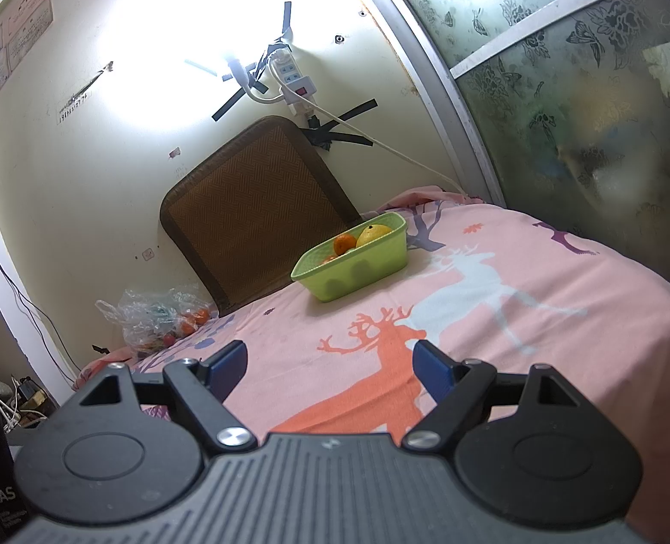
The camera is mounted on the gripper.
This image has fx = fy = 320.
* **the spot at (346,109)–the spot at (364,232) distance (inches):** 14.2
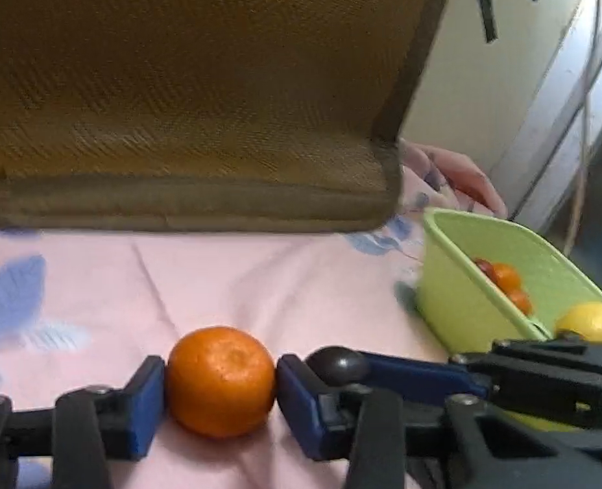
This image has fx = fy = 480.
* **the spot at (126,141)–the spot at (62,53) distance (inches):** 2.6
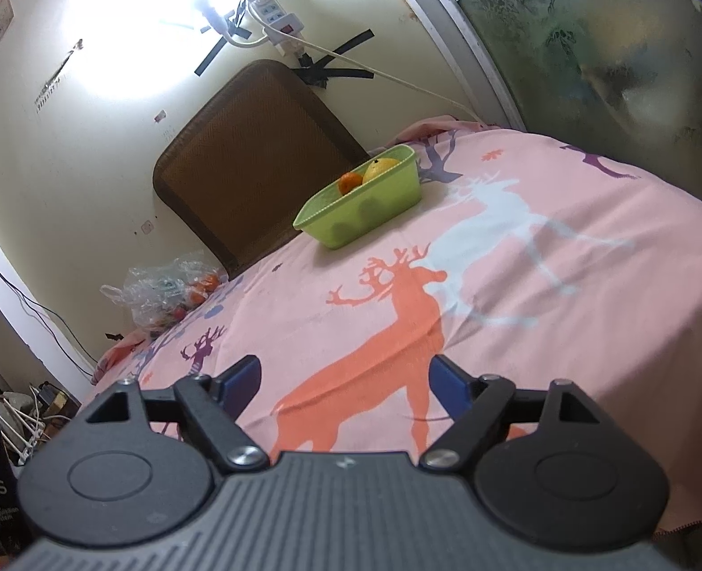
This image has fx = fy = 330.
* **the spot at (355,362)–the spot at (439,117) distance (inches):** 21.6
